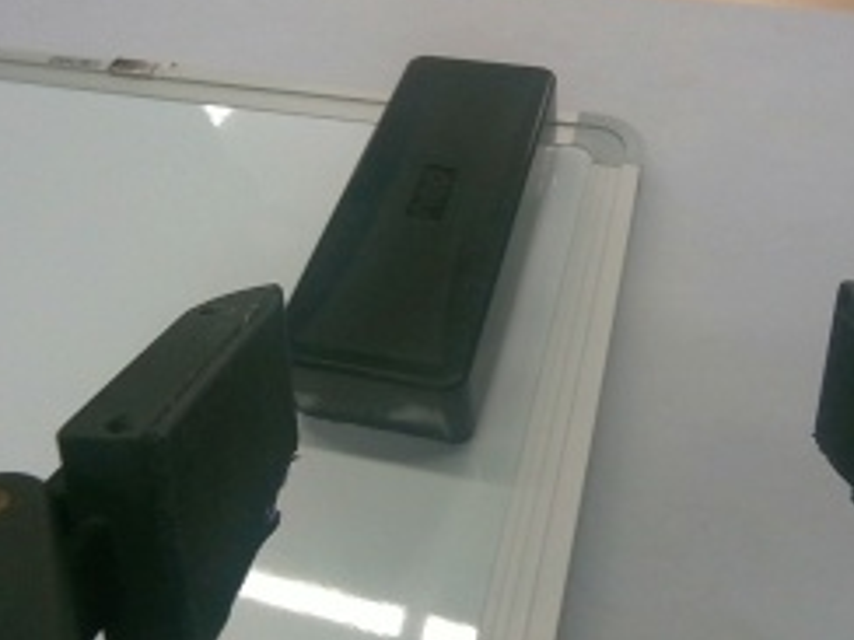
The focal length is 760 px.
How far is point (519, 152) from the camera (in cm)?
22.1
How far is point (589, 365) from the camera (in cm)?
21.2
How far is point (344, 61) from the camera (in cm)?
32.0
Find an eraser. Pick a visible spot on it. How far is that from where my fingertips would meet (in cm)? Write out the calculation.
Where the fingertips would meet: pixel (562, 383), depth ≈ 11.2 cm
Eraser: pixel (421, 239), depth ≈ 20.2 cm
Forward = object depth − fingertip depth = 20.2 − 11.2 = 9.0 cm
Right of the fingertips ≈ -3.0 cm
Down from the fingertips ≈ -3.3 cm
Total distance = √(forward² + right² + down²) = √(9.0² + (-3.0)² + (-3.3)²) = 10.0 cm
